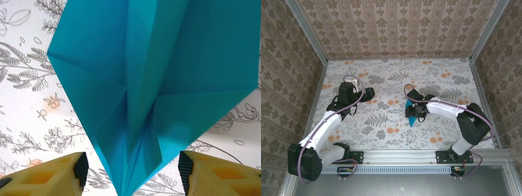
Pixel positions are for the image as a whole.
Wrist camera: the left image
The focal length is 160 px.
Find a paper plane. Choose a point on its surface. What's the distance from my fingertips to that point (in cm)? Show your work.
Where the fingertips would meet: at (133, 158), depth ~ 9.3 cm
Paper plane: at (154, 66), depth ~ 7.8 cm
Ahead = object depth - fingertip depth = 7.8 - 9.3 = -1.5 cm
Right of the fingertips ~ 1.0 cm
Down from the fingertips ~ -5.1 cm
Total distance = sqrt(ahead**2 + right**2 + down**2) = sqrt((-1.5)**2 + 1.0**2 + (-5.1)**2) = 5.4 cm
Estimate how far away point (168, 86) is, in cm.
9.8
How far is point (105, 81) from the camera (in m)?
0.088
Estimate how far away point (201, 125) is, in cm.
9.4
